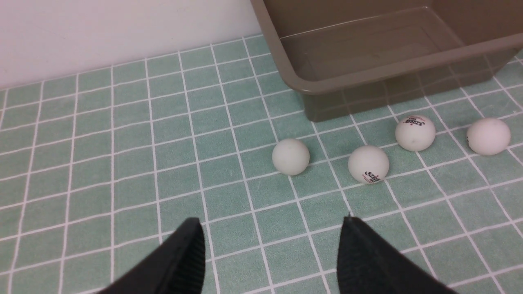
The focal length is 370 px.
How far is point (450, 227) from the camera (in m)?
0.36
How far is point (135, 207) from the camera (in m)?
0.39
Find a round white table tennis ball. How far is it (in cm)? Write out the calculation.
Location: (367, 158)
Opposite edges: (348, 164), (389, 164)
Span in the image = 389 - 348 = 41 px
Real span ~ 4.0 cm
Distance = focal length * real span / span in the image = 370 * 4.0 / 41 = 36.1 cm
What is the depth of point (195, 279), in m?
0.10
